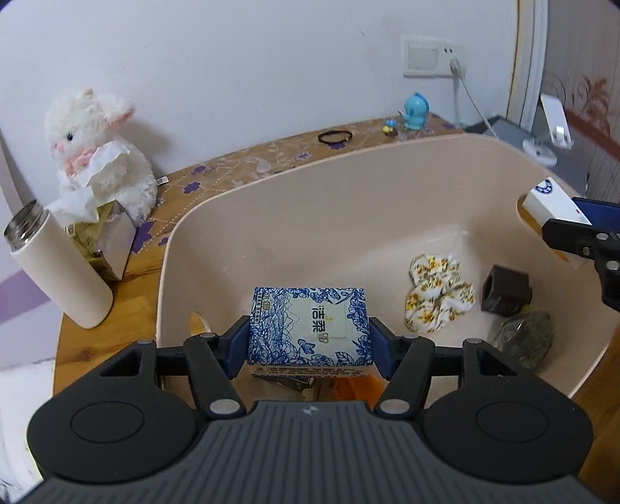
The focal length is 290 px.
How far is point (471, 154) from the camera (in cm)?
22.9
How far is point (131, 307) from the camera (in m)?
0.276
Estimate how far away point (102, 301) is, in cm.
26.3
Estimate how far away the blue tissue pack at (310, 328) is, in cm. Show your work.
Physical size ≈ 4.6 cm
Edges: (310, 287), (310, 376)
Size in the image = 376 - 287 = 89 px
Depth = focal length * physical size / size in the image = 290 * 4.6 / 89 = 15.0 cm
